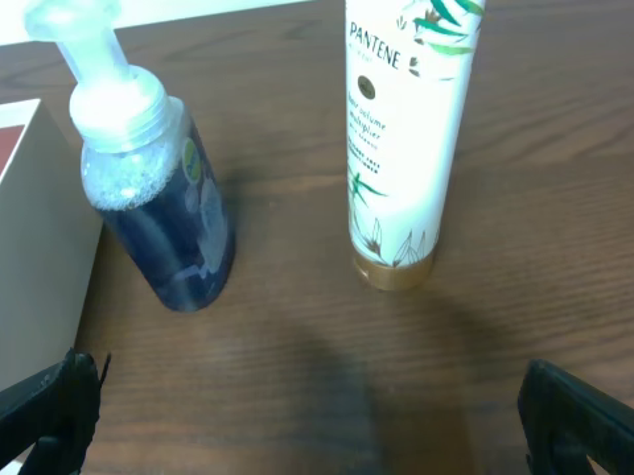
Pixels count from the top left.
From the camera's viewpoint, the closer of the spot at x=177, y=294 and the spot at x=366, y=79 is the spot at x=366, y=79.
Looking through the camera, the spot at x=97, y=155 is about 18.3 centimetres away.
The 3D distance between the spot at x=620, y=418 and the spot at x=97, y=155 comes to 19.5 centimetres.
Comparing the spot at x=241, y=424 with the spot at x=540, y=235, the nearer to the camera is the spot at x=241, y=424.
